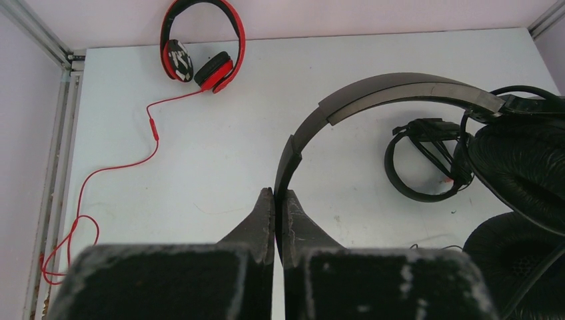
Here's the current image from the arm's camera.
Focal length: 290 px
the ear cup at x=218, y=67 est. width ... 1.5 inches
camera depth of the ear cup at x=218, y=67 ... 21.9 inches
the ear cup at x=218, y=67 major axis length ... 3.3 inches
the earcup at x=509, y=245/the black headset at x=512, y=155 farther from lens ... the earcup
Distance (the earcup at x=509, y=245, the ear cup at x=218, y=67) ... 20.6 inches
